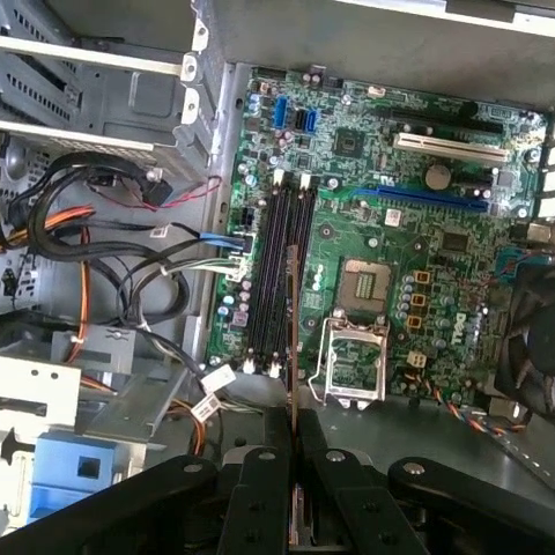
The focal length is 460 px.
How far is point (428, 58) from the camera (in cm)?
30.8
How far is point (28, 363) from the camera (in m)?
0.227
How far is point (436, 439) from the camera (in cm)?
32.1
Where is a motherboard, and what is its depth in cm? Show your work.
Pixel: (398, 190)
Edges: (339, 399), (402, 90)
Span in pixels = sqrt((402 - 339)**2 + (399 - 90)**2) = 315 px
Physical span ~ 24.8 cm
Distance = focal length * physical span / span in pixels = 460 * 24.8 / 315 = 36.2 cm
